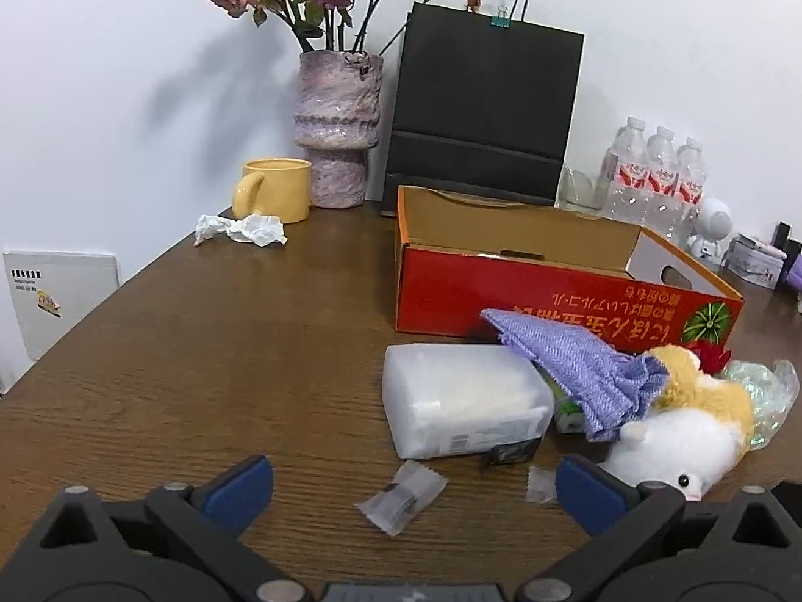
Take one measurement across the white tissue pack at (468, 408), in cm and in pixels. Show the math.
Real span ≈ 6.5 cm
Opposite edges: (462, 344), (473, 454)
Span in pixels = √((473 − 462)² + (454 − 344)²) = 111 px
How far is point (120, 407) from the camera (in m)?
0.244
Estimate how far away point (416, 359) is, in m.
0.252
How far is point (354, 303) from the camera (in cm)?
39.7
